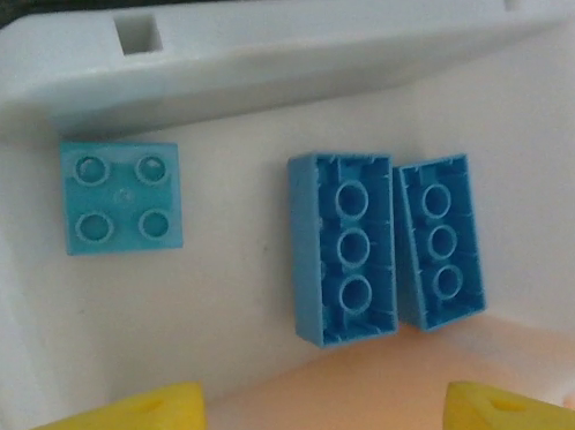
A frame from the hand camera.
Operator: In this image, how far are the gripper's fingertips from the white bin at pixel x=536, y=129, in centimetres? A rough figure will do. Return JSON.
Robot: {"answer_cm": 11}
